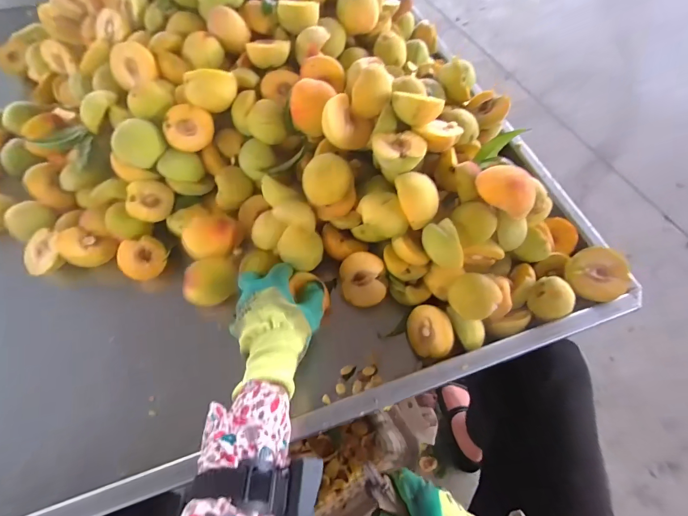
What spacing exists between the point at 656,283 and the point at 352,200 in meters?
1.111

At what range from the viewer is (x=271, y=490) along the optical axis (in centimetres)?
28.7

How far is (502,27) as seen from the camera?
1571 millimetres

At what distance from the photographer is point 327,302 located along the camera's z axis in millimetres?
456

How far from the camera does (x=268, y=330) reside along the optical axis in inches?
14.03

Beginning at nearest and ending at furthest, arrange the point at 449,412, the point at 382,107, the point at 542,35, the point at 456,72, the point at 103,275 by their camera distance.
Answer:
1. the point at 382,107
2. the point at 456,72
3. the point at 103,275
4. the point at 449,412
5. the point at 542,35

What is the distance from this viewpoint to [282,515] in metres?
0.281

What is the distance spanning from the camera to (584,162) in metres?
1.303

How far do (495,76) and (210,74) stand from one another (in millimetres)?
1387

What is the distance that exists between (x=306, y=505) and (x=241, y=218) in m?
0.357

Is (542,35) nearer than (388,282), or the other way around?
(388,282)

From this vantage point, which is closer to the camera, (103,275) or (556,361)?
(556,361)

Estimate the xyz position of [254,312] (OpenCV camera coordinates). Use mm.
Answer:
(-98, 60, 371)

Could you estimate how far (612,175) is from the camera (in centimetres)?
118.5

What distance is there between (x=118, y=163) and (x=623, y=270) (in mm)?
677

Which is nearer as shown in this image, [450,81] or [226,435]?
[226,435]

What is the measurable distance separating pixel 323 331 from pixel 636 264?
1.139 m

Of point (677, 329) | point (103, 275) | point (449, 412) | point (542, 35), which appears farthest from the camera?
point (542, 35)

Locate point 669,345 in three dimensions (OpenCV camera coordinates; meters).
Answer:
(0.950, 0.255, 0.988)

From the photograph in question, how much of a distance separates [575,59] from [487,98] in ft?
4.102

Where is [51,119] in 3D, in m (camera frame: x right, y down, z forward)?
(-0.432, -0.205, 0.501)

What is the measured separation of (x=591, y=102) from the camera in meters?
1.329

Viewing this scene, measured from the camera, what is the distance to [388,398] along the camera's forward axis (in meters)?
0.363
